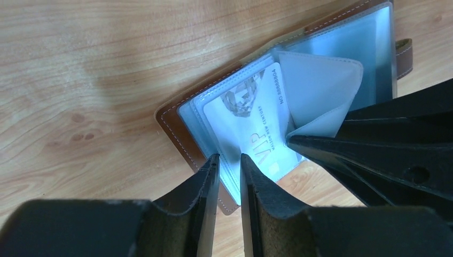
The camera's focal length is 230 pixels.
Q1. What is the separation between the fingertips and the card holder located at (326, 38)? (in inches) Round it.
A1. About 4 in from the card holder located at (326, 38).

